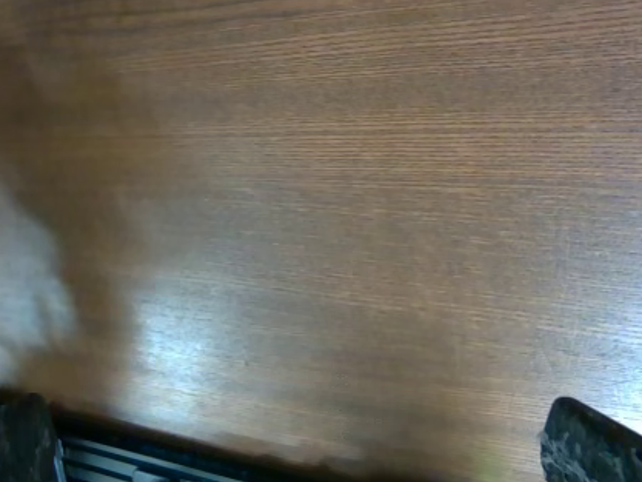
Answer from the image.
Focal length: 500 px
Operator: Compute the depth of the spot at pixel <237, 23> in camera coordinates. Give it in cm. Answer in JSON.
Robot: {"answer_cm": 30.3}
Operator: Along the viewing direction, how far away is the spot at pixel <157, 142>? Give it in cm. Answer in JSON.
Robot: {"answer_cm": 34.5}
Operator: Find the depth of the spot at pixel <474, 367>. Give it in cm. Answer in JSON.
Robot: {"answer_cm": 30.6}
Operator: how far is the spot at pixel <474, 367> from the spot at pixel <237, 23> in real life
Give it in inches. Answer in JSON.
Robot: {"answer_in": 10.0}
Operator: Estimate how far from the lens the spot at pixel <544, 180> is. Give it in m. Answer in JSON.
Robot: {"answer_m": 0.266}
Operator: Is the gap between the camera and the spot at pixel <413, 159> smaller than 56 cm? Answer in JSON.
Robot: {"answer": true}
